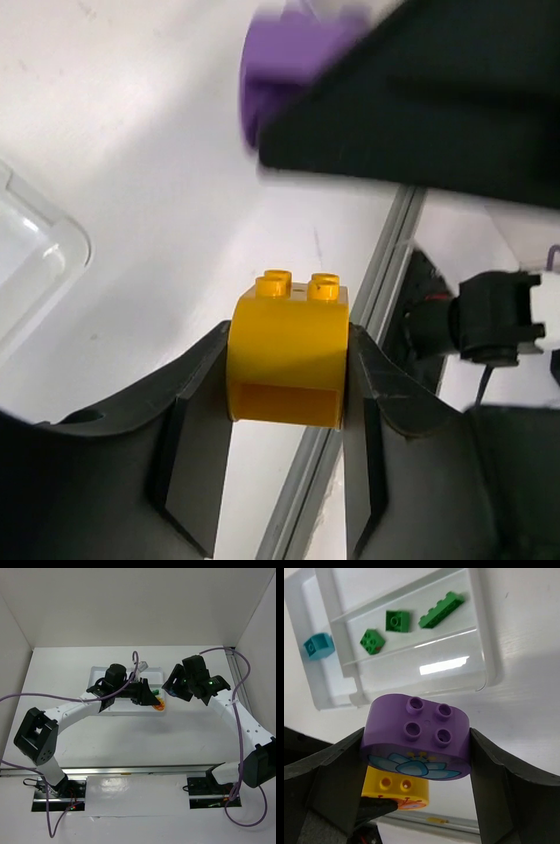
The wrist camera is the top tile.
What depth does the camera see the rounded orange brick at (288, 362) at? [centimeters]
12.3
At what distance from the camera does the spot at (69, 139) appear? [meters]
0.308
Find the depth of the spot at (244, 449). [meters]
0.355
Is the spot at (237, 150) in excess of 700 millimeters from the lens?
no
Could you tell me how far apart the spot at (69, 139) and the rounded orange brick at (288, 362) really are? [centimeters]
25.9
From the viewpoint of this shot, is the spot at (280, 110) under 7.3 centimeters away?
no
